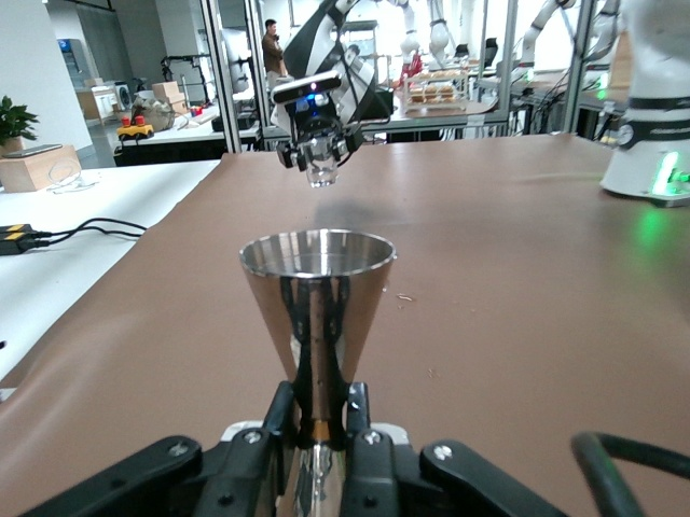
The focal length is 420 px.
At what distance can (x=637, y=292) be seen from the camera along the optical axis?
528 mm

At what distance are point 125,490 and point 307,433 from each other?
6.6cm

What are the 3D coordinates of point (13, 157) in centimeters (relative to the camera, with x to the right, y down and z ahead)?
(-97.9, -30.8, 121.2)

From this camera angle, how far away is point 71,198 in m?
1.12

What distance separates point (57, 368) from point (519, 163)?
1.11 m

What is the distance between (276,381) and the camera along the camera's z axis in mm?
423

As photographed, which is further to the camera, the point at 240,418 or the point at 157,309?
the point at 157,309

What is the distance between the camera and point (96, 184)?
1.25 meters

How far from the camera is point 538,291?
54.7 cm

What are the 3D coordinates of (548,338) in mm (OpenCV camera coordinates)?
(220, 84, 458)

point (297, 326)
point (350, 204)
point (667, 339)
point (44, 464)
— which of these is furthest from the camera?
point (350, 204)

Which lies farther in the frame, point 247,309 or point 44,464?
point 247,309

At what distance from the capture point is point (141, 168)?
140.0 centimetres

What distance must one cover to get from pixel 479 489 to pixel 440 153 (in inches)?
50.34

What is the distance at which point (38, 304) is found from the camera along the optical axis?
61.0 cm

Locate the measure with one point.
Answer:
(315, 296)

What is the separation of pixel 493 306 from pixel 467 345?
0.09m

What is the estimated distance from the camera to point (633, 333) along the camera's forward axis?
0.46m
